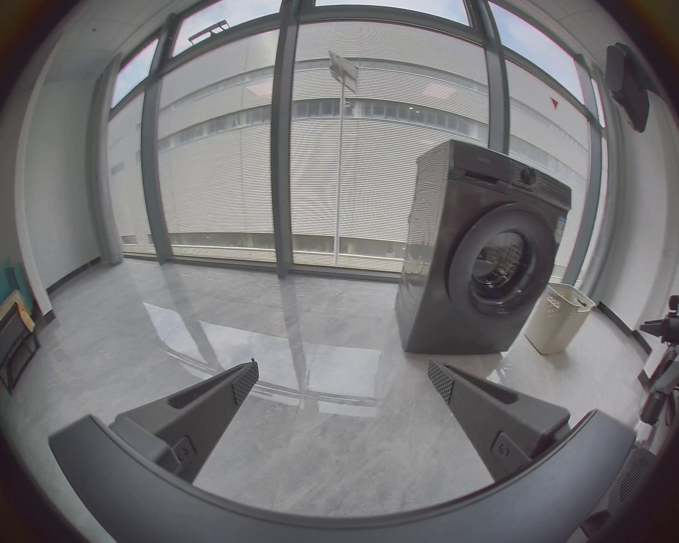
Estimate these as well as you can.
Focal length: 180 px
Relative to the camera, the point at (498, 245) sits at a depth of 21 in.
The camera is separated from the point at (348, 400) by 22 in.
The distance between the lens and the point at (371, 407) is 21 in.
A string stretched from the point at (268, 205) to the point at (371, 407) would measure 53 in.
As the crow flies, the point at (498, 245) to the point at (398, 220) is 31 in.
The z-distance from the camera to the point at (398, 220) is 49 in.
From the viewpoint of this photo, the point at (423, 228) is 25 in away.
